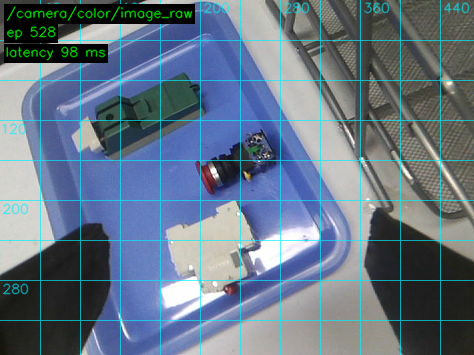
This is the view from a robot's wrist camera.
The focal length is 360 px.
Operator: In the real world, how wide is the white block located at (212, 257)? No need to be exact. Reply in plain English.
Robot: It measures about 8 centimetres.
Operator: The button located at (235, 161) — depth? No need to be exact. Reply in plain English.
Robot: The button located at (235, 161) sits about 36 centimetres away.
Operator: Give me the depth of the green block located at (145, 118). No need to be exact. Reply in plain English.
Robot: Close to 38 centimetres.
